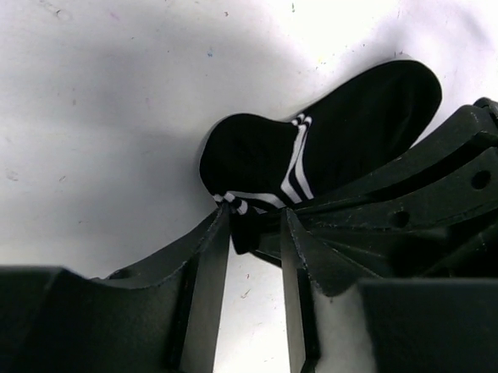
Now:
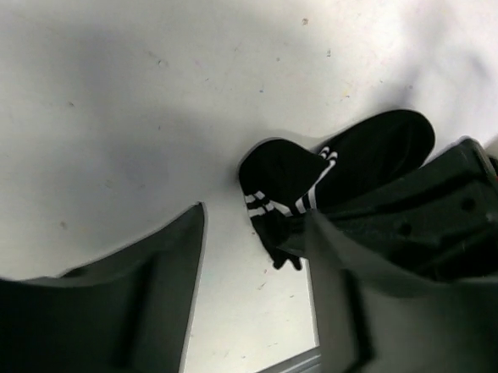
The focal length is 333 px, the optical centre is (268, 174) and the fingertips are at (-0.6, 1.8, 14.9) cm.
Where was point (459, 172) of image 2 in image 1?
[469, 139]
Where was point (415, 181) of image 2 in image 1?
[415, 157]
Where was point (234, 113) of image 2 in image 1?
[179, 84]
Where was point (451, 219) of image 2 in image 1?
[460, 201]
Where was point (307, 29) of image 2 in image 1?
out of view
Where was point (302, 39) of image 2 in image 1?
out of view
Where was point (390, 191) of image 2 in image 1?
[385, 173]
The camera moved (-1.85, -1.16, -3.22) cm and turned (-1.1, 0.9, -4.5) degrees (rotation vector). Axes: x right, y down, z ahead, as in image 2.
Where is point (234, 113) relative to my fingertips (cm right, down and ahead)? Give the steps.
Match in image 1: (179, 84)
Lens distortion: small
Corrected for the turn = (179, 84) rotated by (1.1, -0.9, 4.5) degrees = (181, 70)
Shift in x = 181 − 234 = -53 px
Pixels from centre = 181 − 268 = -87 px
Depth = (focal length × move right − pixels from centre × move ahead) / shift = (333 × (-1.85) − (-87) × (-3.22)) / (-53) = (-616.05 − 280.14) / (-53) = -896.19 / (-53) = 16.9 cm
Right of the camera = (x − centre x) × depth / focal length = (234 − 268) × 16.9 / 333 = -1.7 cm
Down from the camera = (y − centre y) × depth / focal length = (113 − 174) × 16.9 / 333 = -3.1 cm
From the fingertips = (right, down, depth) − fingertips = (-1.7, -3.1, 16.9) − (-0.6, 1.8, 14.9) = (-1.1, -4.9, 2.0) cm
Would the fingertips close on that exact spot? no
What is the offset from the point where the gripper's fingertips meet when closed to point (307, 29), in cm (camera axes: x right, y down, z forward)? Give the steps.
Match in image 1: out of view, so can't triangulate
Depth by eye ≈ 16.6 cm
Right of the camera = (x − centre x) × depth / focal length = (307 − 268) × 16.6 / 333 = 1.9 cm
Down from the camera = (y − centre y) × depth / focal length = (29 − 174) × 16.6 / 333 = -7.2 cm
From the fingertips = (right, down, depth) − fingertips = (1.9, -7.2, 16.6) − (-0.6, 1.8, 14.9) = (2.5, -9.0, 1.7) cm
Would the fingertips close on that exact spot? no
